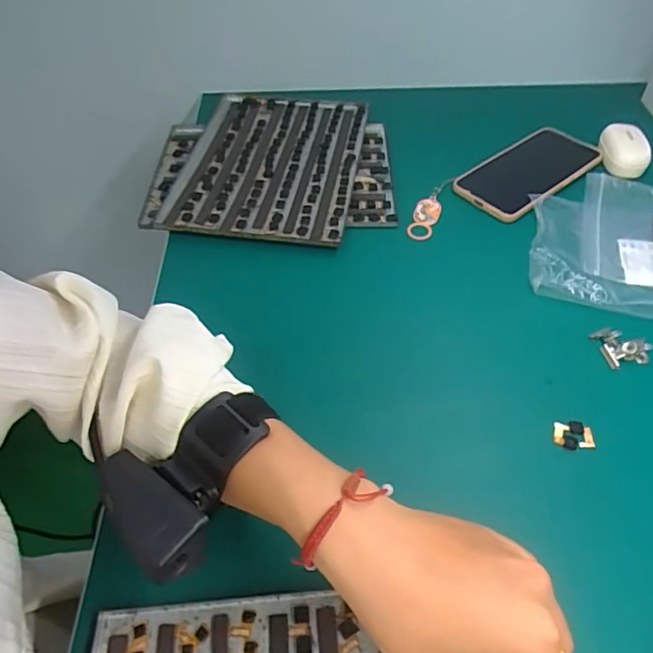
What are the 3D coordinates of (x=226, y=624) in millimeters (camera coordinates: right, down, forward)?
(-55, 166, 296)

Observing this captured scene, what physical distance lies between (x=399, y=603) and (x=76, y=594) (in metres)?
0.28

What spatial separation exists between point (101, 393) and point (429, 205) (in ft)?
1.15

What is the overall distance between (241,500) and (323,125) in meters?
0.45

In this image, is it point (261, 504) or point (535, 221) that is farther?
point (535, 221)

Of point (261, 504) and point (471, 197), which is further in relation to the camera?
point (471, 197)

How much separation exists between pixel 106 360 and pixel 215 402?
0.07 meters

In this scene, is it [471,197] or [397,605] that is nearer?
[397,605]

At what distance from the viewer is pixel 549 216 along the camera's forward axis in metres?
0.50

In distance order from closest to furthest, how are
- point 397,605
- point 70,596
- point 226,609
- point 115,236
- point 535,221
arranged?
point 397,605 → point 226,609 → point 70,596 → point 535,221 → point 115,236

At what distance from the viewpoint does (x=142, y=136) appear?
25.71 inches

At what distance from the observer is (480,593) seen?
0.743ft

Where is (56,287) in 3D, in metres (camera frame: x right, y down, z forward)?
(-0.156, -0.023, 0.307)

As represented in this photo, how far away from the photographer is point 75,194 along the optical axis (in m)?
0.77

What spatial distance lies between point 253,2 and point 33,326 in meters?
0.65

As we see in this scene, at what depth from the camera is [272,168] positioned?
552mm

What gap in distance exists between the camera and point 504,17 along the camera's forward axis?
69.1cm

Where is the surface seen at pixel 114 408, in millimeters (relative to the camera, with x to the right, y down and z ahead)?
(-112, 43, 282)

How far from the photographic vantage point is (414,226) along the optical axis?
0.49m

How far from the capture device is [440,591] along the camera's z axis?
0.23 meters

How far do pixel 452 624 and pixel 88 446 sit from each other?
205 millimetres

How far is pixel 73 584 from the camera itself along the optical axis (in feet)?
1.27

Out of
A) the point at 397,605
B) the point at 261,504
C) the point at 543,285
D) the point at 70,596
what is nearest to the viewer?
the point at 397,605
